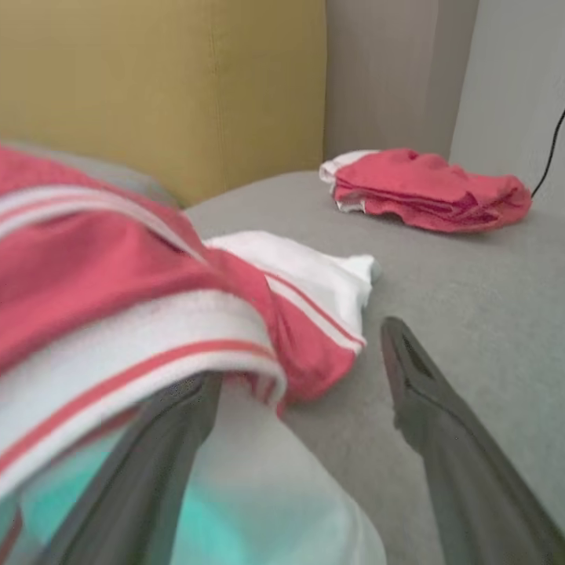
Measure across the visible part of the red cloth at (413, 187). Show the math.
Physical size: about 18.1 cm
Opposite edges: (341, 169), (525, 215)
Apparent size = sqrt((525 - 341)^2 + (215 - 169)^2) = 190 px
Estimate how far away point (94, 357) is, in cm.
8.3
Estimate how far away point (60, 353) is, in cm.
8.3
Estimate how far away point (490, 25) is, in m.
0.752
